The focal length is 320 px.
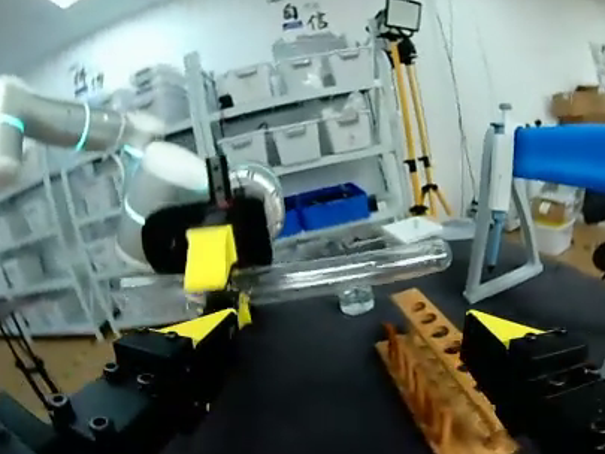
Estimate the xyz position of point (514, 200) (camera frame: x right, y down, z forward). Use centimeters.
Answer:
(33.6, -3.8, 41.9)

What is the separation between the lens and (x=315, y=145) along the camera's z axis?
180.4 centimetres

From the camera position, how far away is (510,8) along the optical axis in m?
2.13

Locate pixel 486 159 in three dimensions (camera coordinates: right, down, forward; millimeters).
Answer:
(263, -97, 391)

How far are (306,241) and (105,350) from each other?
71.24 inches

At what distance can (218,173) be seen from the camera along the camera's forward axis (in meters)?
0.22

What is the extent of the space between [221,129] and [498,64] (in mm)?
2576

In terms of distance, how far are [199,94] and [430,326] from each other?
1.88 m

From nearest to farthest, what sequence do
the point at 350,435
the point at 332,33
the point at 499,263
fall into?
the point at 350,435
the point at 499,263
the point at 332,33

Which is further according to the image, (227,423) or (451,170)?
(451,170)

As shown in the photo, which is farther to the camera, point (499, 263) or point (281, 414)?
point (499, 263)

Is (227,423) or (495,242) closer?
(227,423)

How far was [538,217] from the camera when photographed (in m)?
1.81

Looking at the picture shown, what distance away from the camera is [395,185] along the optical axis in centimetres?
227.3

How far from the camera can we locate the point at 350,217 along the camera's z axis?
6.241 ft

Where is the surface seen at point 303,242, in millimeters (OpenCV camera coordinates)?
(10, 114, 2322)

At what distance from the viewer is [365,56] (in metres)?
1.74

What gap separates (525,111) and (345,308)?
309.7 centimetres

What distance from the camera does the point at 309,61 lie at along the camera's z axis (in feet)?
5.78

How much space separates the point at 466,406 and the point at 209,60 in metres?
2.61

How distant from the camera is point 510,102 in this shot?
2372mm

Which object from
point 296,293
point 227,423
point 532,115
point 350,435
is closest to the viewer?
point 296,293

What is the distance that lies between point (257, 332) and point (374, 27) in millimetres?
1858
